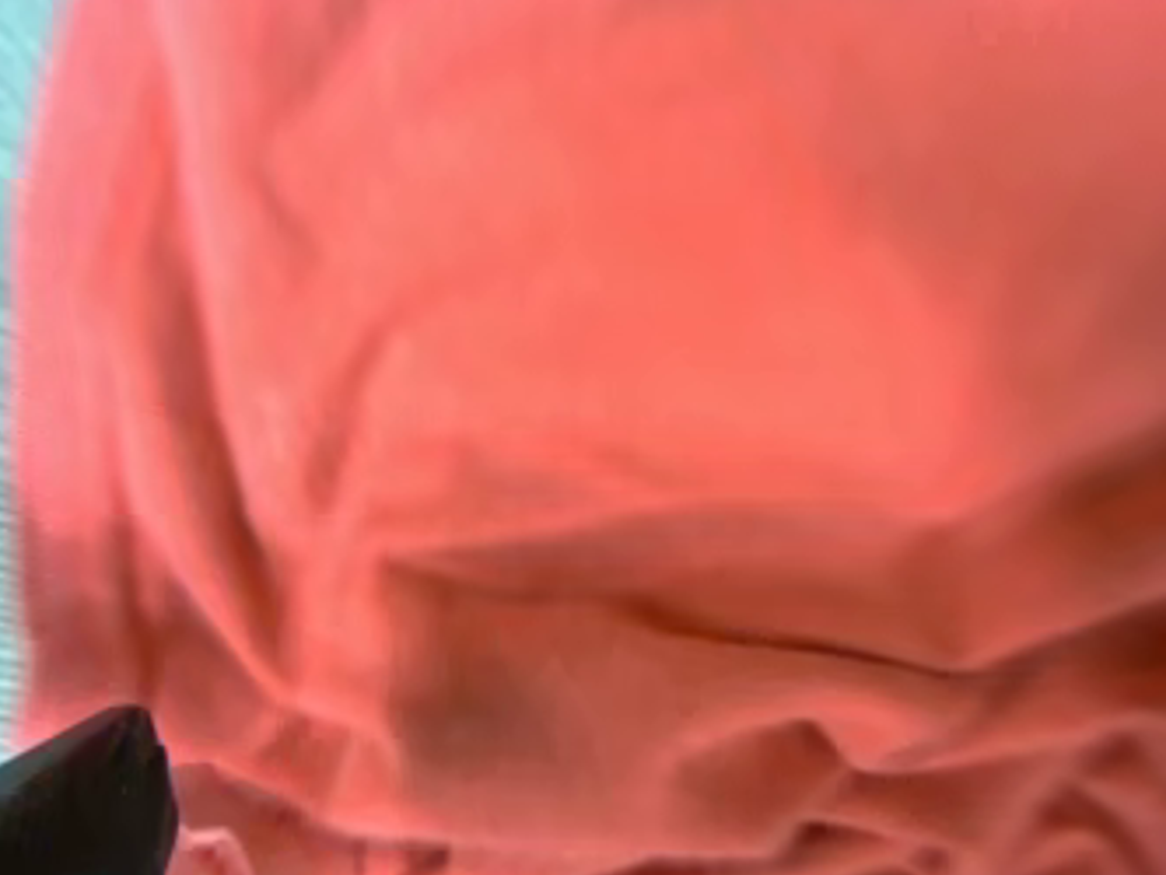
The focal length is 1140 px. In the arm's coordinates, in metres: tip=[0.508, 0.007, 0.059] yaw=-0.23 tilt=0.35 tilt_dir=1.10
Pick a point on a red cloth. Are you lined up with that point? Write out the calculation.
Red cloth: pixel (859, 330)
Going straight down, the gripper lands at: (677, 542)
Error right in the image ≈ 0.026 m
Error up in the image ≈ 0.031 m
Image right, in the arm's axes = (cos(yaw), sin(yaw)) = (cos(-0.23), sin(-0.23)) = (0.974, -0.228)
Image up, in the arm's axes = (-sin(yaw), cos(yaw)) = (0.228, 0.974)
Move = error right · image right + error up · image up = 0.026 · (0.974, -0.228) + 0.031 · (0.228, 0.974) = (0.032, 0.024) m
New position = tip + move = (0.508, 0.007) + (0.032, 0.024) = (0.540, 0.031) m
Distance to move = √(0.032² + 0.024²) = 0.040 m
Lined up (within 0.02 m)? 0.040 ≥ 0.02, so no
